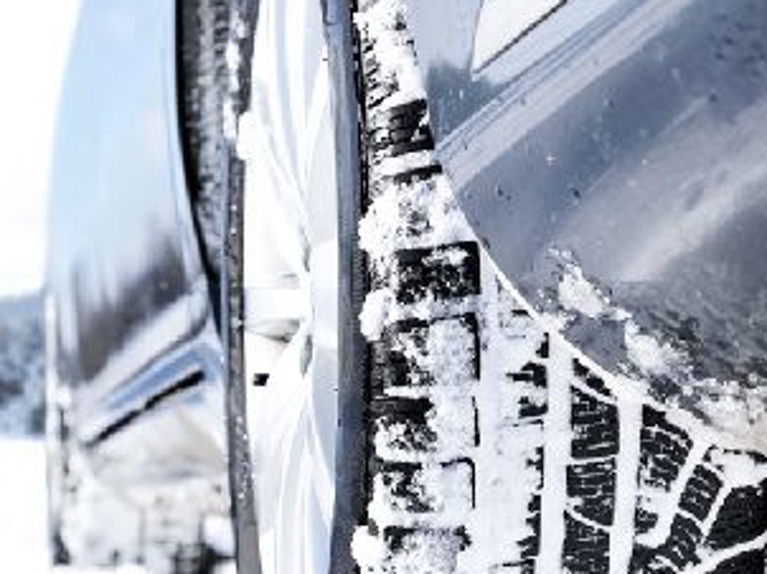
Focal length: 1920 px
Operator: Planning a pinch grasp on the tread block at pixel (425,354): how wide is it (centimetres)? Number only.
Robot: 2.6
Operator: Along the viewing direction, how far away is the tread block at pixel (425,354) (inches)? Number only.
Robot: 29.7
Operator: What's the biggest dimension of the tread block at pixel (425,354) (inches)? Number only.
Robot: 1.7
